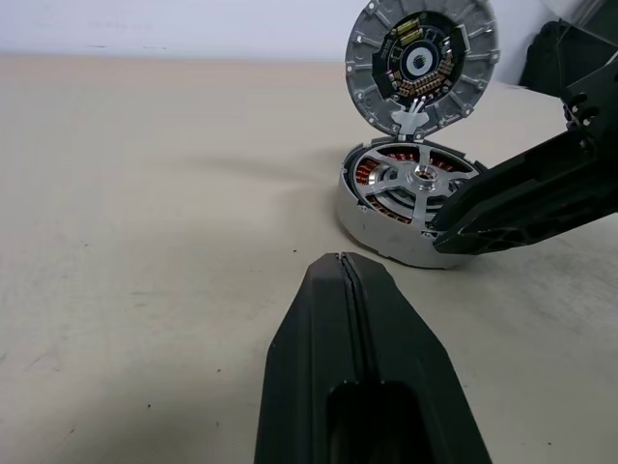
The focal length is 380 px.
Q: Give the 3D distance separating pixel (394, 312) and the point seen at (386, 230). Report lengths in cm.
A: 12.4
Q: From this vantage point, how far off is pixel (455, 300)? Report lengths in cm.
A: 17.8
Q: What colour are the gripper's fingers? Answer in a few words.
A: Black
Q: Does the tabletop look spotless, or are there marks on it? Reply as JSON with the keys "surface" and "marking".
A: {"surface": "tabletop", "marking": "small dark specks and faint smudges"}
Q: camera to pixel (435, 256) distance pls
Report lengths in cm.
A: 18.9
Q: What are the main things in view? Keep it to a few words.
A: Opened motor, black gripper fingers, tabletop
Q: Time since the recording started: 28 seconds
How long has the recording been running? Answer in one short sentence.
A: The recording has been running for 28 seconds.
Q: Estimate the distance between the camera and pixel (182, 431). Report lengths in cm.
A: 11.1
